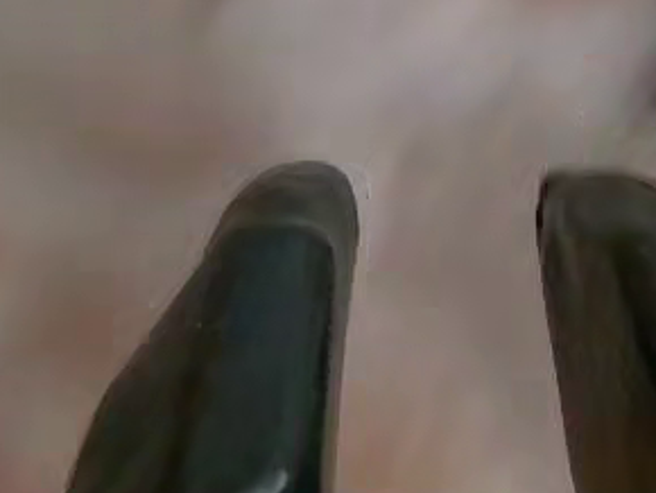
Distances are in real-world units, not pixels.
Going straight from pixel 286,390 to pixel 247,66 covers 11 centimeters.
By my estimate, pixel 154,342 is 7 centimeters from the camera.
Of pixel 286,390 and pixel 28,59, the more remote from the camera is pixel 28,59.
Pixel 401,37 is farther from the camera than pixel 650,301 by 10 centimeters.
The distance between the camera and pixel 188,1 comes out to 15 centimeters.
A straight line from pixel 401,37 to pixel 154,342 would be 11 centimeters long.
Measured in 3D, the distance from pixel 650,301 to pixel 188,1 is 11 centimeters.
